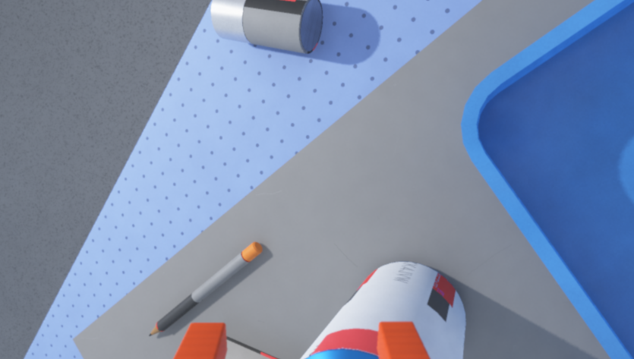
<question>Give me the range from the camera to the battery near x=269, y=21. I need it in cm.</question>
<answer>24.3 centimeters</answer>
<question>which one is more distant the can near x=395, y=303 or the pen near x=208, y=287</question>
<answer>the pen</answer>
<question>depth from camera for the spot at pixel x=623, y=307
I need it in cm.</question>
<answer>21.7 centimeters</answer>
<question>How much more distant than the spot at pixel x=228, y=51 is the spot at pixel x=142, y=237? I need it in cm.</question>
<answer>4.6 centimeters</answer>
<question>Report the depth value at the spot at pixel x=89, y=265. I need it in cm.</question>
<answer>36.2 centimeters</answer>
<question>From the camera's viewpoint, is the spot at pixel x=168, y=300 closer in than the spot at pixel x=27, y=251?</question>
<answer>yes</answer>
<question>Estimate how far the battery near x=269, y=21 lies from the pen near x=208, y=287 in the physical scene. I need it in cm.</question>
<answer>18.8 centimeters</answer>
